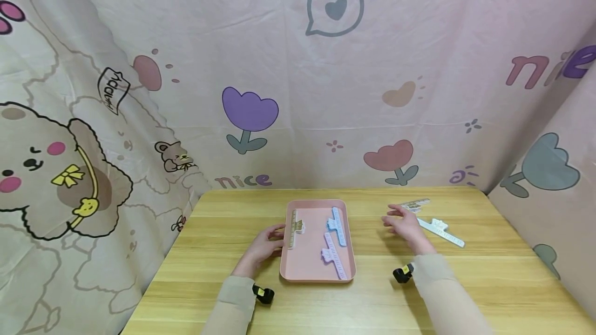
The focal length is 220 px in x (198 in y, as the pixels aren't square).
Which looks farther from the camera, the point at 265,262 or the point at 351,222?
the point at 351,222

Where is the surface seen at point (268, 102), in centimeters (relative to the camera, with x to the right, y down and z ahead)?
(-8.9, -17.8, 53.8)

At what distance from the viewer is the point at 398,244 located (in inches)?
24.15

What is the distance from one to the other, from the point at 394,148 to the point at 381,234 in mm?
285

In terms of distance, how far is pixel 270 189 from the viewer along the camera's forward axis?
793mm

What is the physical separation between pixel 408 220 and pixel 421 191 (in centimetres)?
27.7

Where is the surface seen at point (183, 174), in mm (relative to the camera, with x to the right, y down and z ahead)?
(-393, 30, 704)

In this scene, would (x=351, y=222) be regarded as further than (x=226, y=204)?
No

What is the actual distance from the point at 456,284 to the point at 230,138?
64.6 centimetres

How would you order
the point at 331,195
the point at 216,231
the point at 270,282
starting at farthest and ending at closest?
the point at 331,195 → the point at 216,231 → the point at 270,282

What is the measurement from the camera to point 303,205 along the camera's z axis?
720mm

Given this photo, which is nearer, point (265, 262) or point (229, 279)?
point (229, 279)

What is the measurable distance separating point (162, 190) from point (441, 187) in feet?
2.966

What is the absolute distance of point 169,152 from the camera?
628 millimetres

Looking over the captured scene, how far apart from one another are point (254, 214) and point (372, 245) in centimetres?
38.1

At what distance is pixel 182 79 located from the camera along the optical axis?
492 mm

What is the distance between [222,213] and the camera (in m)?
0.724

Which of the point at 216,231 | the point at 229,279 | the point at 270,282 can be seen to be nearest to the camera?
the point at 229,279

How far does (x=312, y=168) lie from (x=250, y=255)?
347mm

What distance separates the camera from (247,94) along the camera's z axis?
524mm

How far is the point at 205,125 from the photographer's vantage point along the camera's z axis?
0.587m

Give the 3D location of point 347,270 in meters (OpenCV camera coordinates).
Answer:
(0.109, 0.294, 0.546)

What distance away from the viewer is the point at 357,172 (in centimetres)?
72.1
